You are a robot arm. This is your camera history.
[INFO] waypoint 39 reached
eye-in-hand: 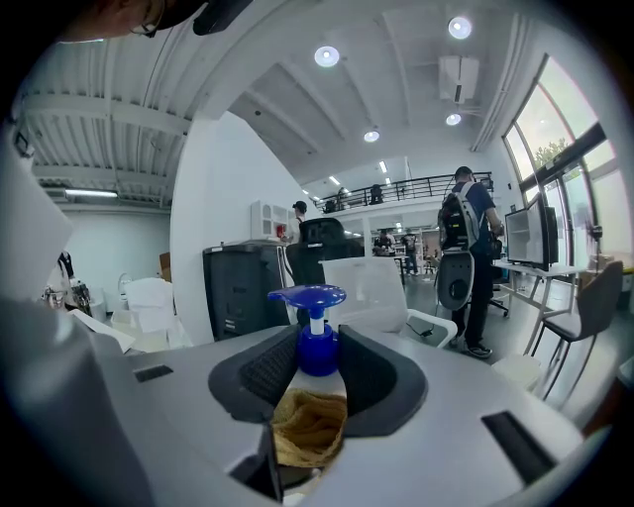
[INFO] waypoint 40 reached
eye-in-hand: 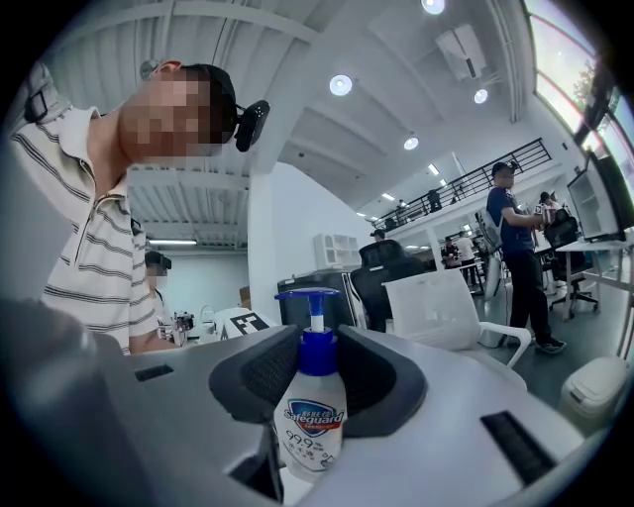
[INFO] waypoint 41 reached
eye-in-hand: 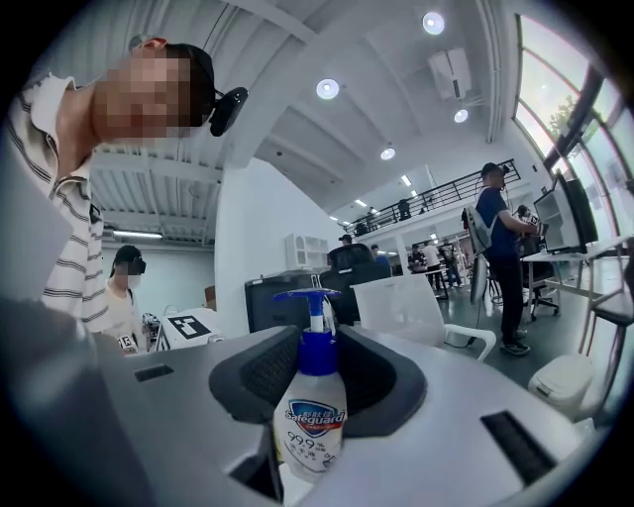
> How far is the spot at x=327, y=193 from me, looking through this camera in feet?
22.8 ft
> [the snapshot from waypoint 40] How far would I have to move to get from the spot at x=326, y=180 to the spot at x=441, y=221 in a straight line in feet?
15.8 ft
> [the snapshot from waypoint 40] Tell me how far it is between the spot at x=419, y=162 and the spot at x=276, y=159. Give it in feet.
18.4 ft
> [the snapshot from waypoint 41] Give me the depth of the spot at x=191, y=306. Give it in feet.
9.9 ft
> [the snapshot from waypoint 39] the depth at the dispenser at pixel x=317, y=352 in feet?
0.3 ft
